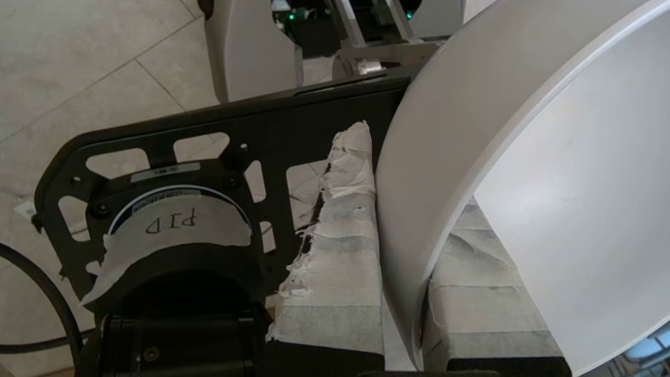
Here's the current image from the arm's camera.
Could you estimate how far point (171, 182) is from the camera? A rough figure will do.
27cm
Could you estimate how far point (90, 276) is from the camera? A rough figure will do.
31cm
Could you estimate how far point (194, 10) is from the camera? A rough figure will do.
109cm
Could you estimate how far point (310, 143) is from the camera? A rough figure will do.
31cm
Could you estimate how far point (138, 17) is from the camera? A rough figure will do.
107cm
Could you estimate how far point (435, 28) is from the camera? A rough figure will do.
101cm
